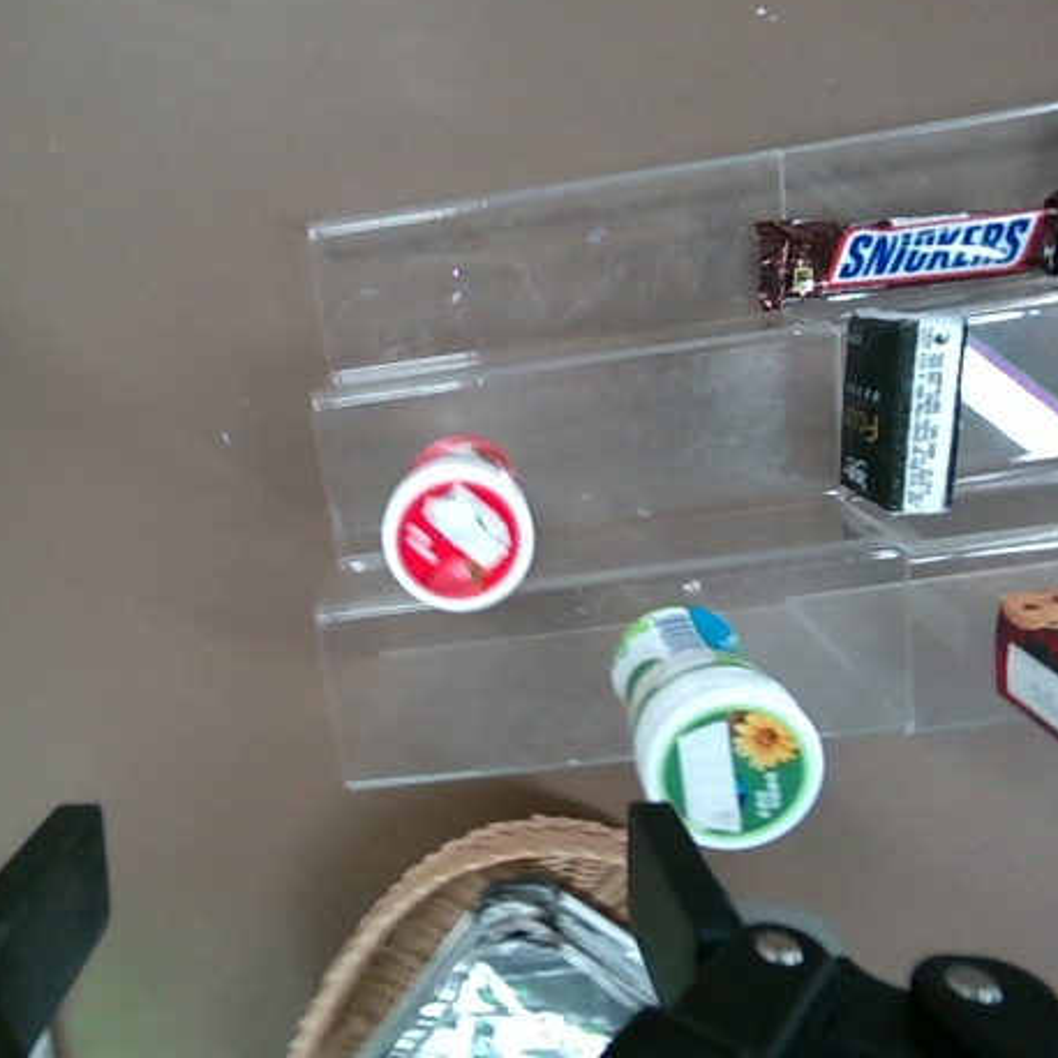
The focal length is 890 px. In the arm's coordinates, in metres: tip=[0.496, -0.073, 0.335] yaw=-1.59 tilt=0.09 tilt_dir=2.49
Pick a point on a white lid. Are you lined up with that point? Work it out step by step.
White lid: at (458, 525)
Going straight down, the gripper lands at: (427, 556)
Error right in the picture ≈ 0.012 m
Error up in the picture ≈ 0.012 m
Picture right, in the arm's axes = (cos(yaw), sin(yaw)) = (cos(-1.59), sin(-1.59)) = (-0.019, -1.000)
Picture up, in the arm's axes = (-sin(yaw), cos(yaw)) = (1.000, -0.019)
Move = error right * picture right + error up * picture up = 0.012 * (-0.019, -1.000) + 0.012 * (1.000, -0.019) = (0.012, -0.012) m
Target = tip + move = (0.496, -0.073) + (0.012, -0.012) = (0.508, -0.085) m
Length of the move = sqrt(0.012^2 + (-0.012)^2) = 0.017 m
Lined up (within 0.02 m)? 0.017 < 0.02, so yes
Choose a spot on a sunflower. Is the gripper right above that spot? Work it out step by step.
Sunflower: at (768, 744)
Going straight down, the gripper lands at: (427, 556)
Error right in the picture ≈ 0.106 m
Error up in the picture ≈ -0.043 m
Picture right, in the arm's axes = (cos(yaw), sin(yaw)) = (cos(-1.59), sin(-1.59)) = (-0.019, -1.000)
Picture up, in the arm's axes = (-sin(yaw), cos(yaw)) = (1.000, -0.019)
Move = error right * picture right + error up * picture up = 0.106 * (-0.019, -1.000) + (-0.043) * (1.000, -0.019) = (-0.045, -0.105) m
Target = tip + move = (0.496, -0.073) + (-0.045, -0.105) = (0.451, -0.178) m
Length of the move = sqrt((-0.045)^2 + (-0.105)^2) = 0.114 m
Lined up (within 0.02 m)? 0.114 >= 0.02, so no
